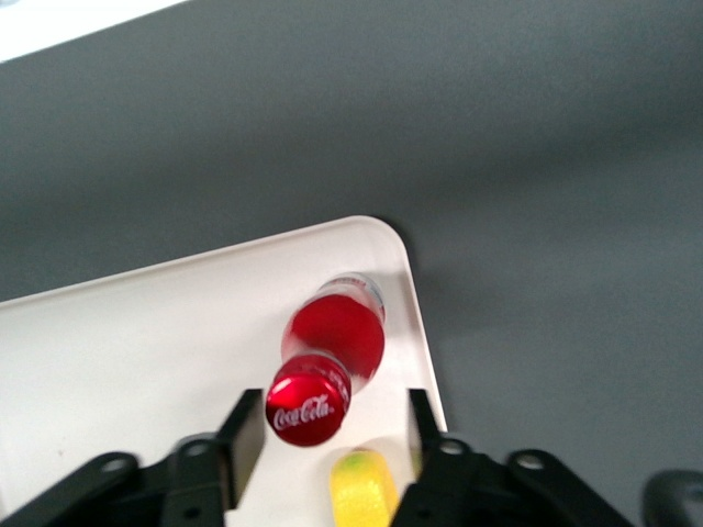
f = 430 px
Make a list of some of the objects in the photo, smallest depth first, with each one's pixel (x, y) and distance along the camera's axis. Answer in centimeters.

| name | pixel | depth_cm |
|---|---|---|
| red Coca-Cola bottle | [333, 345] | 18.0 |
| yellow plastic object | [363, 490] | 28.1 |
| white tray | [142, 361] | 32.5 |

